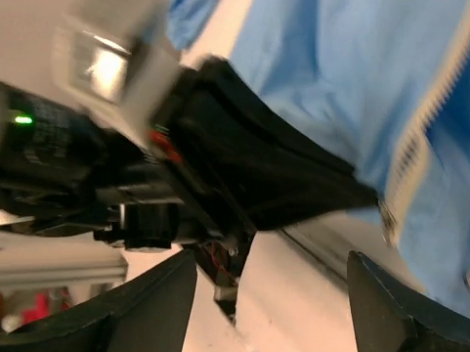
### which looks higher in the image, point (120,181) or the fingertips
Point (120,181).

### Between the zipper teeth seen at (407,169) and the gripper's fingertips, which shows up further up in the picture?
The zipper teeth seen at (407,169).

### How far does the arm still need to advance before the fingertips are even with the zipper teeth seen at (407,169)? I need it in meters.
Around 0.071 m.

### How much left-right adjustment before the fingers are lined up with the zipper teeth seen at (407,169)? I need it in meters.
0.072 m to the right.

